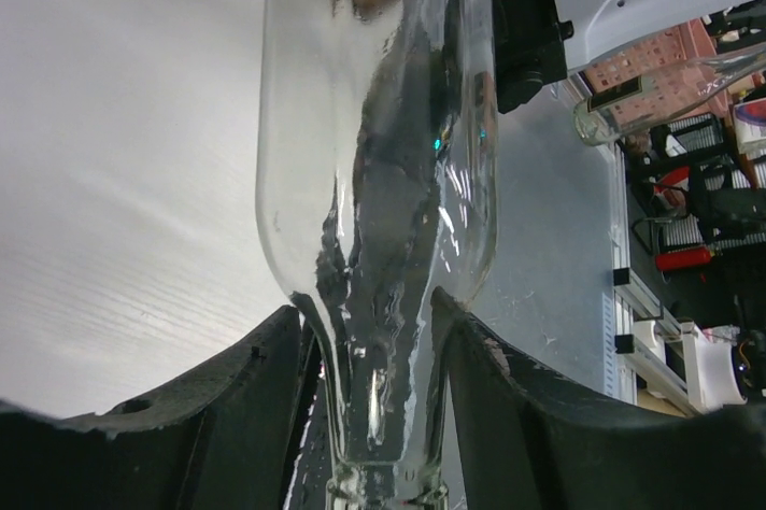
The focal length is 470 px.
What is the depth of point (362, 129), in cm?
10.5
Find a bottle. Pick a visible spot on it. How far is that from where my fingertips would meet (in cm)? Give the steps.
Where the fingertips would meet: at (371, 311), depth: about 14.9 cm
Bottle: at (615, 114), depth: about 79.0 cm
Ahead = object depth - fingertip depth = 79.0 - 14.9 = 64.1 cm
Right of the fingertips: about 40.9 cm
Down from the fingertips: about -25.6 cm
Total distance = sqrt(ahead^2 + right^2 + down^2) = sqrt(64.1^2 + 40.9^2 + (-25.6)^2) = 80.2 cm
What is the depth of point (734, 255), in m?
3.612
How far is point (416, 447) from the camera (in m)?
0.109
